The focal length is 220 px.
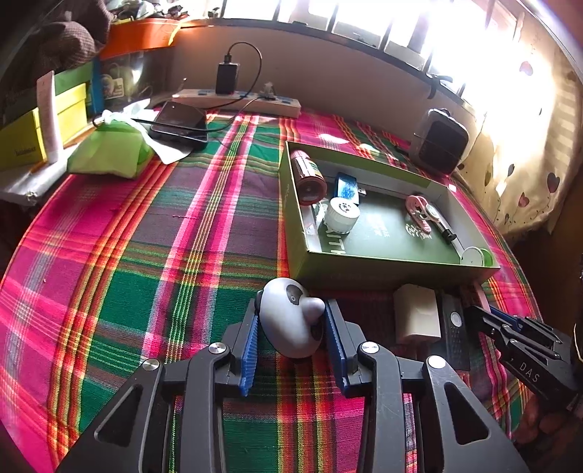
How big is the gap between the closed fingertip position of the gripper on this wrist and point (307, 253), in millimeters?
36

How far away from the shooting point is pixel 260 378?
0.102m

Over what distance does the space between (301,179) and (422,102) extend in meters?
0.563

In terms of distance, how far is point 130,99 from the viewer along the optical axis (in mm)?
321

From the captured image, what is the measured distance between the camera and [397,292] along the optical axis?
5.81 inches

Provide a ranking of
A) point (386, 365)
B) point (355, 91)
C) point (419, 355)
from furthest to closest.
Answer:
point (355, 91), point (419, 355), point (386, 365)

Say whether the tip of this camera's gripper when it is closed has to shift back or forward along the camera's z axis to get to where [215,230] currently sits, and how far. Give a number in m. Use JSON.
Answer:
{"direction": "forward", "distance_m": 0.029}

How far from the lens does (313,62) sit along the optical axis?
407mm

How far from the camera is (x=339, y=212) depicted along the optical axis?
17.2 cm

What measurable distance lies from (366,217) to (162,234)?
0.594 feet

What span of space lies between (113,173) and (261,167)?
0.522ft

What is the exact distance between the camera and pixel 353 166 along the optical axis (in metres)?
0.232

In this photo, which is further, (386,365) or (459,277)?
(459,277)

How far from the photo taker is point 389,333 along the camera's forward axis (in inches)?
5.32

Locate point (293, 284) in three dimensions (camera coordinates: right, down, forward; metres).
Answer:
(0.001, 0.020, 0.116)

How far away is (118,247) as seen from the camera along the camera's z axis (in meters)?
0.128

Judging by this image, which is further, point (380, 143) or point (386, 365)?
point (380, 143)

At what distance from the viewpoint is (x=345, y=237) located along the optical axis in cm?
18.3

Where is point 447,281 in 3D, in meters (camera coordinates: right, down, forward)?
(0.140, 0.030, 0.163)

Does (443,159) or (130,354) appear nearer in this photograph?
(130,354)

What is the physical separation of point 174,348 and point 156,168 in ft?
0.602

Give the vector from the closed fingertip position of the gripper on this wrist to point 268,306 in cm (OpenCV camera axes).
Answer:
(-1.0, -0.7, -2.6)

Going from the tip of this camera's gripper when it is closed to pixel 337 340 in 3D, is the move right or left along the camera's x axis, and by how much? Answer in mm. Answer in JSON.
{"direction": "right", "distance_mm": 19}

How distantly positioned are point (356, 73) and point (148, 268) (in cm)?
59.4

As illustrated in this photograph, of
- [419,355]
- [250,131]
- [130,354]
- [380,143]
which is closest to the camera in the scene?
[130,354]

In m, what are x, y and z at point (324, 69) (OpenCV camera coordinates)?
(0.083, -0.437, 0.420)

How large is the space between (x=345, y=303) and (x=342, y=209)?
0.076m
